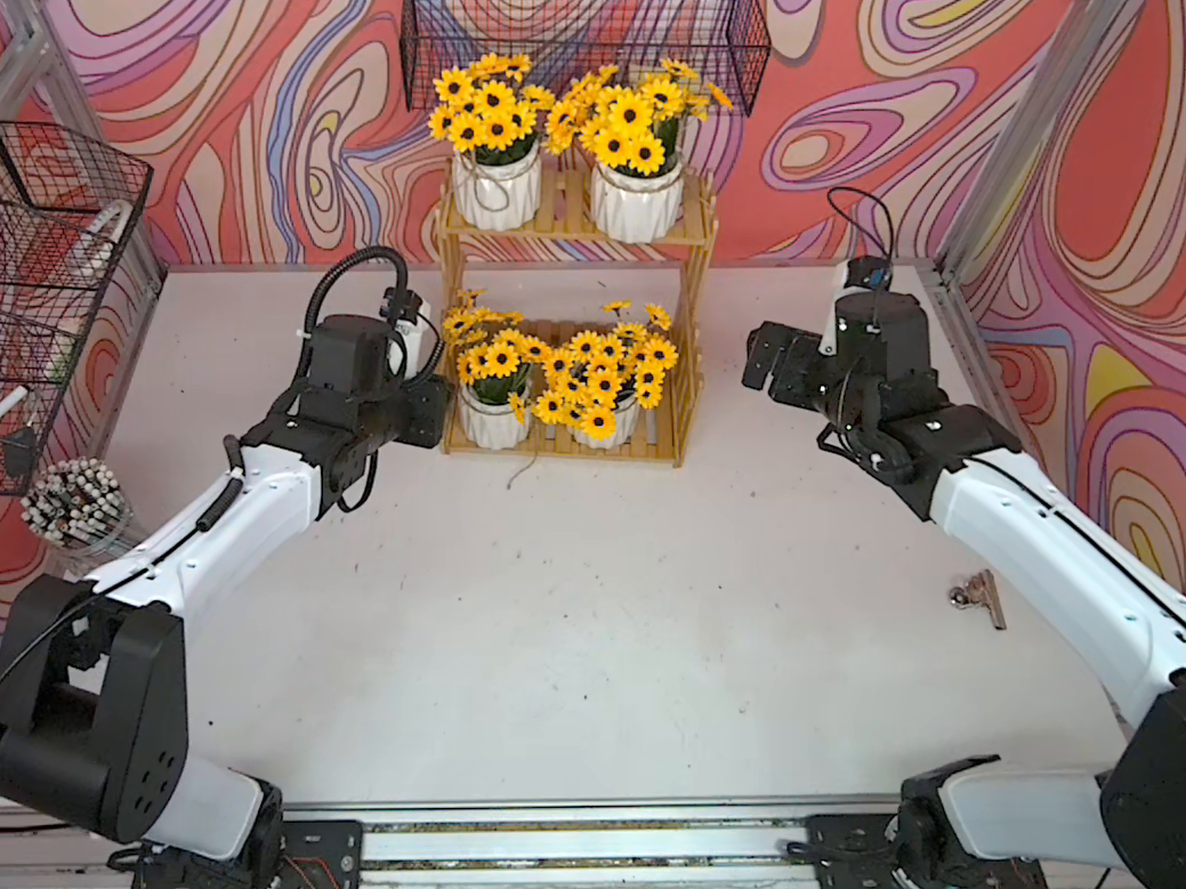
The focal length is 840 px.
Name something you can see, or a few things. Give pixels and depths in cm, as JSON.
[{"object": "clear cup of pencils", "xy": [78, 507], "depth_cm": 77.1}, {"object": "wooden two-tier shelf", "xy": [563, 337], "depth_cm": 89.9}]
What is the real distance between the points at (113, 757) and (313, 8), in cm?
81.5
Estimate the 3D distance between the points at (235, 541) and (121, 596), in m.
0.078
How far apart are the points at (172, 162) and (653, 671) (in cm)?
87.9
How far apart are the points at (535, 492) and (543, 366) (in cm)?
17.6
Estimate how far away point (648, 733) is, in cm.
82.3
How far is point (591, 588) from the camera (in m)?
0.920
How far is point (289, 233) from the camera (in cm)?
122.0
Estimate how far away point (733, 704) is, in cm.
84.4
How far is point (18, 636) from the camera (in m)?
0.446
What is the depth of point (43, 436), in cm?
74.2
